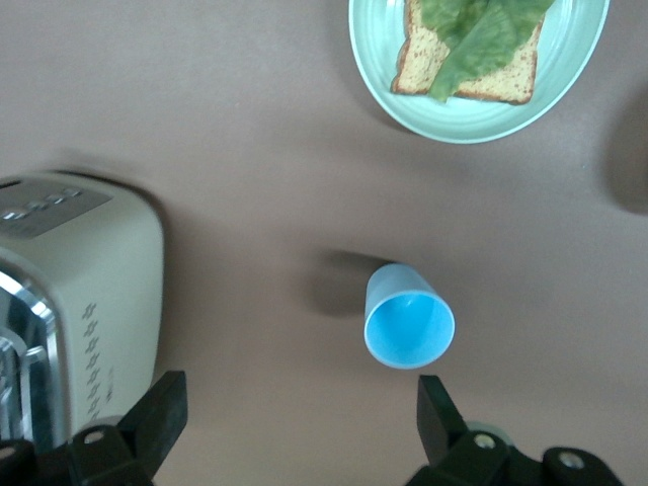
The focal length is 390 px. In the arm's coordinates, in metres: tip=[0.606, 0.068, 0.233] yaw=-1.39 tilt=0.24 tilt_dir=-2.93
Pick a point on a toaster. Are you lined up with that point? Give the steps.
Toaster: pixel (82, 243)
Going straight down, the gripper lands at: (314, 233)
Gap right in the image ≈ -0.151 m
Gap up in the image ≈ 0.034 m (measured parallel to the ground, though from here the point appears below the landing spot)
Image right, in the arm's axes = (cos(yaw), sin(yaw)) = (cos(-1.39), sin(-1.39)) = (0.180, -0.984)
Image up, in the arm's axes = (-sin(yaw), cos(yaw)) = (0.984, 0.180)
Move = gap right · image right + gap up · image up = -0.151 · (0.180, -0.984) + 0.034 · (0.984, 0.180) = (0.006, 0.155) m
New position = tip + move = (0.606, 0.068) + (0.006, 0.155) = (0.612, 0.223) m
Length of the move = √(0.006² + 0.155²) = 0.155 m
Lined up (within 0.02 m)? 0.155 ≥ 0.02, so no
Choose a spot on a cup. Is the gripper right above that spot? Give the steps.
Cup: pixel (408, 319)
Going straight down, the gripper lands at: (314, 233)
Gap right in the image ≈ 0.094 m
Gap up in the image ≈ -0.088 m
Image right, in the arm's axes = (cos(yaw), sin(yaw)) = (cos(-1.39), sin(-1.39)) = (0.180, -0.984)
Image up, in the arm's axes = (-sin(yaw), cos(yaw)) = (0.984, 0.180)
Move = gap right · image right + gap up · image up = 0.094 · (0.180, -0.984) + (-0.088) · (0.984, 0.180) = (-0.070, -0.108) m
New position = tip + move = (0.606, 0.068) + (-0.070, -0.108) = (0.536, -0.040) m
Length of the move = √((-0.070)² + (-0.108)²) = 0.129 m
Lined up (within 0.02 m)? 0.129 ≥ 0.02, so no
